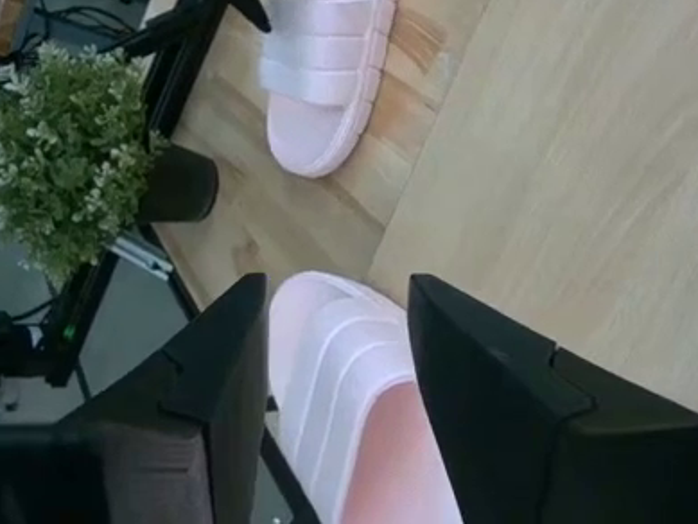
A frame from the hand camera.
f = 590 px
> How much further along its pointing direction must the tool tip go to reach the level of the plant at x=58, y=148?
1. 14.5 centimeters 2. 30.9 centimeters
2
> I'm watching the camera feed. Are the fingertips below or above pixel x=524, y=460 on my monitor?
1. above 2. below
1
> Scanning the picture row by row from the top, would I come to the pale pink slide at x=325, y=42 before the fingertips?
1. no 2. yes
2
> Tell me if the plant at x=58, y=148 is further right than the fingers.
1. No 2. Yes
1
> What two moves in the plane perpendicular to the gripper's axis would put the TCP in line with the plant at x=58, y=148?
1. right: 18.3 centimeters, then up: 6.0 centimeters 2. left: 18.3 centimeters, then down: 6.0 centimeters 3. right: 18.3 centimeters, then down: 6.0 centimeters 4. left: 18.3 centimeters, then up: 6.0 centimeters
2
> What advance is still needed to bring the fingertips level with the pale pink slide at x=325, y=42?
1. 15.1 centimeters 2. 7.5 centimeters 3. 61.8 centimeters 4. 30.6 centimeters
4
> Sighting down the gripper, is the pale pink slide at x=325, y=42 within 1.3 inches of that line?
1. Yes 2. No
1
